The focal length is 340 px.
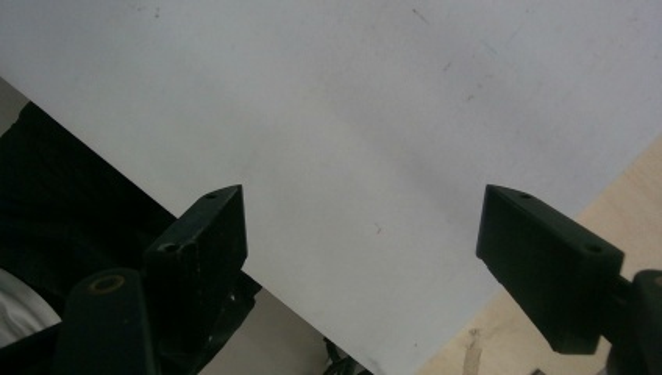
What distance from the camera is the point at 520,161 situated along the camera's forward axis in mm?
242

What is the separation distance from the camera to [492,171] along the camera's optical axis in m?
0.24

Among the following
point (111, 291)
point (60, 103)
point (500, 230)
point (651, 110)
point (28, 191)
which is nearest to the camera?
point (111, 291)

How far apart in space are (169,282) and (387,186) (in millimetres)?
204

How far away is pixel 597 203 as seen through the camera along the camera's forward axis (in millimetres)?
246

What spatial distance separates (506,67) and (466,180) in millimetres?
82

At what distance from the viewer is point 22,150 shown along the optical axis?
0.41 metres

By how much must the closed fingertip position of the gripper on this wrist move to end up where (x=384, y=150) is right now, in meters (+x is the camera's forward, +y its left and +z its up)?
(0.139, -0.032, 0.036)

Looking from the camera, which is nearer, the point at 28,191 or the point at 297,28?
the point at 297,28

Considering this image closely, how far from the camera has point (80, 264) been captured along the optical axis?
0.42 m

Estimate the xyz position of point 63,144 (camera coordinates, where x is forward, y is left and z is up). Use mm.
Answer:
(413, 327, 54)

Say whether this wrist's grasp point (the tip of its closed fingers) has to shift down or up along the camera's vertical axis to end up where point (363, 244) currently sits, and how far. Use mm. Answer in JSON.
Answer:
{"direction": "down", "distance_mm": 35}

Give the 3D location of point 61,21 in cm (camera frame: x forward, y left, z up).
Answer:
(26.3, 20.9, 13.1)

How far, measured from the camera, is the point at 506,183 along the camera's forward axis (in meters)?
0.25

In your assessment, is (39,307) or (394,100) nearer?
(394,100)

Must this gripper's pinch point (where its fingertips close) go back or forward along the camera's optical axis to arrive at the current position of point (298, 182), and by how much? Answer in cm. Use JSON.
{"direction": "forward", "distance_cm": 15.0}

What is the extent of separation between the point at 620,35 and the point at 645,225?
136mm

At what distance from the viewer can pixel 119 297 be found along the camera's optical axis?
0.198 ft

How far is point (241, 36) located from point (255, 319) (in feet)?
3.00

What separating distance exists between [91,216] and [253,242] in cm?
29.5

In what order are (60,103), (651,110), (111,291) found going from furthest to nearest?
(60,103) > (651,110) > (111,291)

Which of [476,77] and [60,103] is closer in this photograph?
[476,77]

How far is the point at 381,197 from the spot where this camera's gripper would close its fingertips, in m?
0.15

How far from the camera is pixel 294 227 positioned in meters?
0.27

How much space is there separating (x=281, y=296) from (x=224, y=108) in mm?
157

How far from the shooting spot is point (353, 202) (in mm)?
260

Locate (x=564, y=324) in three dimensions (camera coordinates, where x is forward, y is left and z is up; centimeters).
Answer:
(7.0, -4.9, -2.8)
